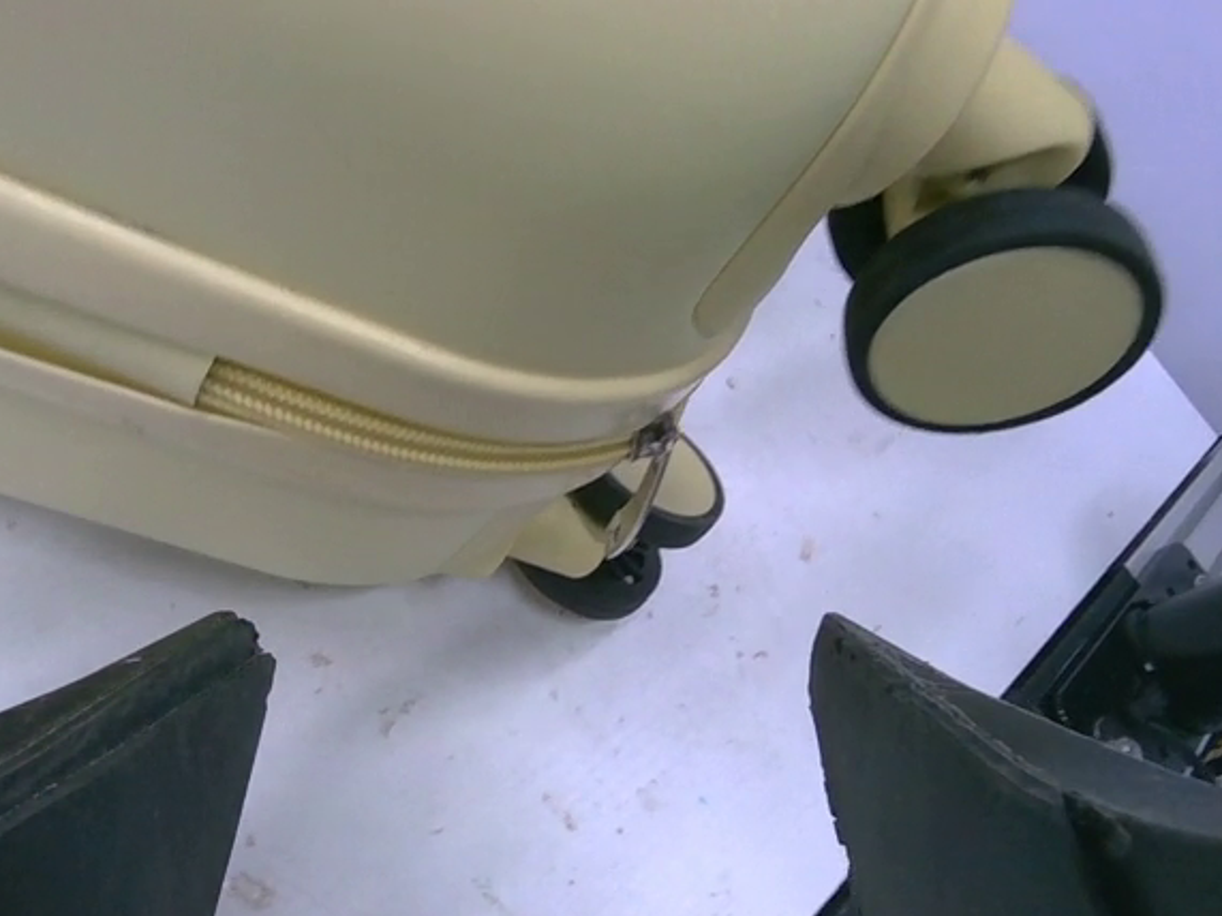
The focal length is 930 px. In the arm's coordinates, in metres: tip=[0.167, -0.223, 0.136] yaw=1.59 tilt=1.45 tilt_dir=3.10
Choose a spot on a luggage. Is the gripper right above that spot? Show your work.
Luggage: at (300, 193)
Going straight down, the gripper lands at: (310, 805)
Error right in the image ≈ -0.052 m
Error up in the image ≈ 0.041 m
Image right, in the arm's axes = (cos(yaw), sin(yaw)) = (cos(1.59), sin(1.59)) = (-0.019, 1.000)
Image up, in the arm's axes = (-sin(yaw), cos(yaw)) = (-1.000, -0.019)
Move = error right · image right + error up · image up = -0.052 · (-0.019, 1.000) + 0.041 · (-1.000, -0.019) = (-0.040, -0.053) m
Goal = tip + move = (0.167, -0.223) + (-0.040, -0.053) = (0.127, -0.276) m
Length of the move = √((-0.040)² + (-0.053)²) = 0.066 m
Lined up (within 0.02 m)? 0.066 ≥ 0.02, so no
